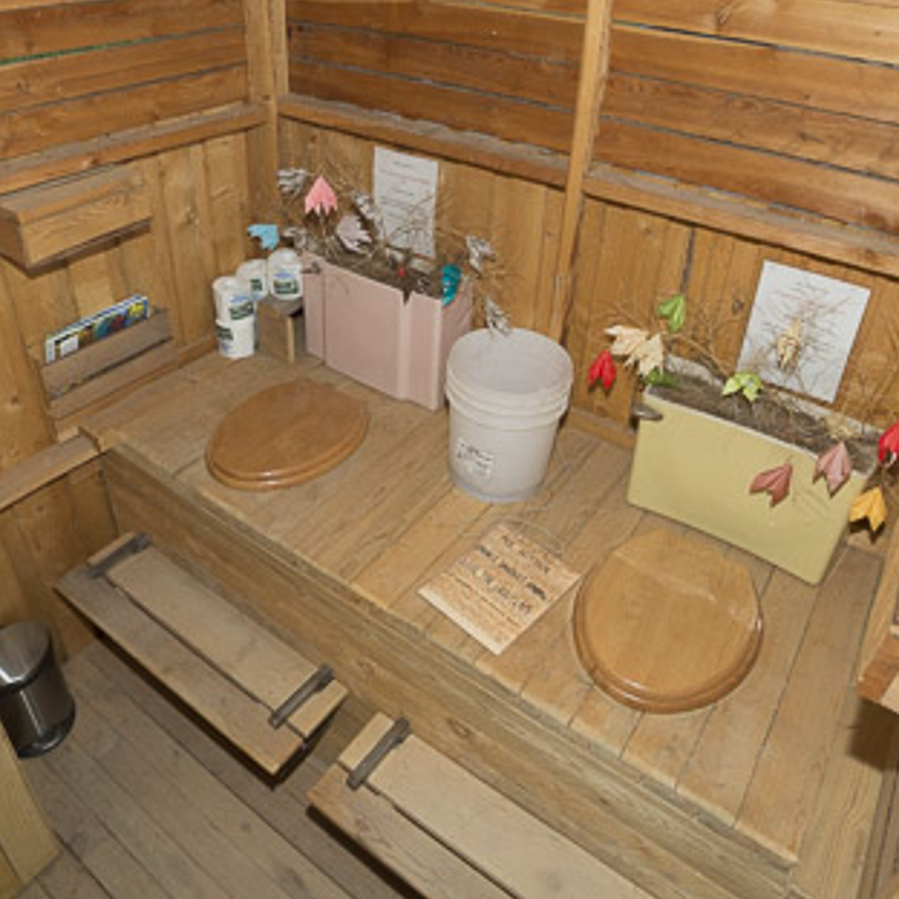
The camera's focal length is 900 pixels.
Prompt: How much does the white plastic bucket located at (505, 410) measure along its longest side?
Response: around 0.38 m

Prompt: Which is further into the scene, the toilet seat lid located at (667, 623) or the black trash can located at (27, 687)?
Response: Farther: the black trash can

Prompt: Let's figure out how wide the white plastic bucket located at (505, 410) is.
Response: About 0.24 m.

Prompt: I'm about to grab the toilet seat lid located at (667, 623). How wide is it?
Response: Probably around 0.36 m.

